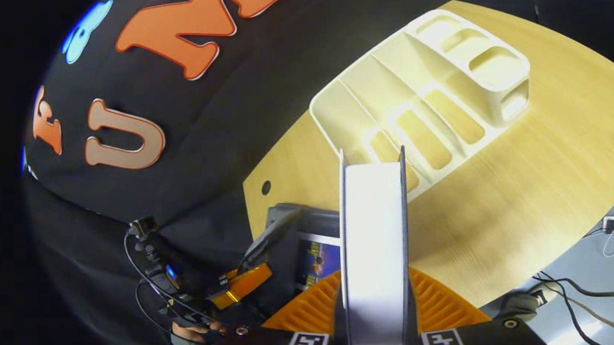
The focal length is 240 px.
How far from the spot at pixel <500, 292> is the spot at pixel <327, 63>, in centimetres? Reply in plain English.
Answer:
The spot at pixel <500, 292> lies at a distance from the spot at pixel <327, 63> of about 74.4 centimetres.
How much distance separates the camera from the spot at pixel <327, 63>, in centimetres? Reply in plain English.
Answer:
The spot at pixel <327, 63> is at a depth of 62.5 centimetres.
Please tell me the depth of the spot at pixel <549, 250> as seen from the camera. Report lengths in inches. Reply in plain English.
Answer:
The camera is separated from the spot at pixel <549, 250> by 7.3 inches.
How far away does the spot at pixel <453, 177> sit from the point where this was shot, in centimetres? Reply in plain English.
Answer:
From the lens, the spot at pixel <453, 177> is about 35.4 centimetres away.
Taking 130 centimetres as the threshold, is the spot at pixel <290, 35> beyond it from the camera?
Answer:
No
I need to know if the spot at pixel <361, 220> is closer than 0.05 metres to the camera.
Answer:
No
